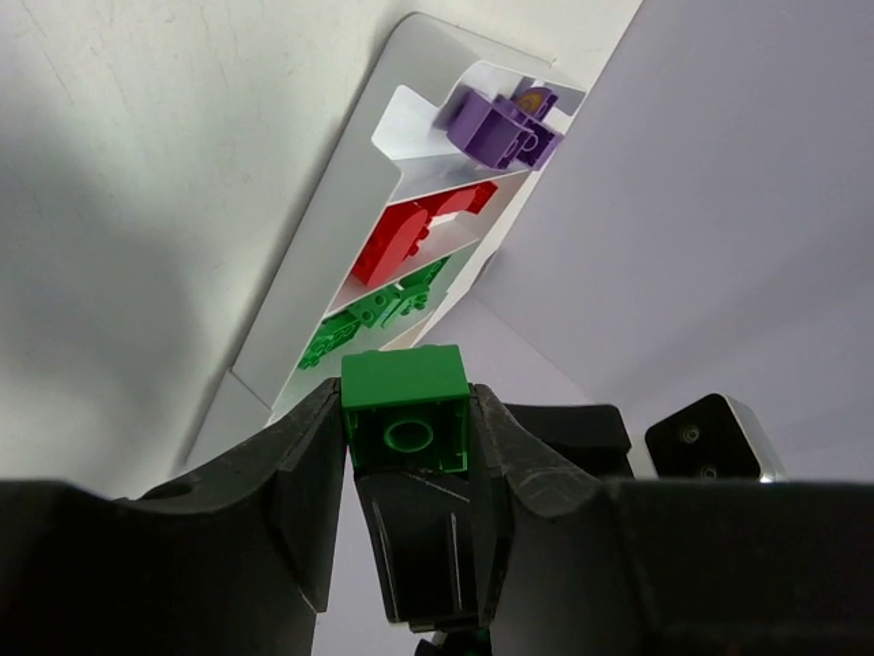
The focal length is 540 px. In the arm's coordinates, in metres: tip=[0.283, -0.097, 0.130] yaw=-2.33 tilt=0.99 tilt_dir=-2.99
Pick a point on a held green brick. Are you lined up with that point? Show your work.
Held green brick: at (404, 403)
Where the gripper would land if it went straight down: (407, 393)
Offset right in the image ~ -0.002 m
Offset up in the image ~ 0.018 m
Image right, in the arm's axes = (cos(yaw), sin(yaw)) = (cos(-2.33), sin(-2.33)) = (-0.688, -0.725)
Image up, in the arm's axes = (-sin(yaw), cos(yaw)) = (0.725, -0.688)
Move = offset right * image right + offset up * image up = -0.002 * (-0.688, -0.725) + 0.018 * (0.725, -0.688) = (0.014, -0.011) m
Goal = tip + move = (0.283, -0.097) + (0.014, -0.011) = (0.297, -0.108) m
Length of the move = sqrt(0.014**2 + (-0.011)**2) = 0.018 m
Lined up (within 0.02 m)? 0.018 < 0.02, so yes
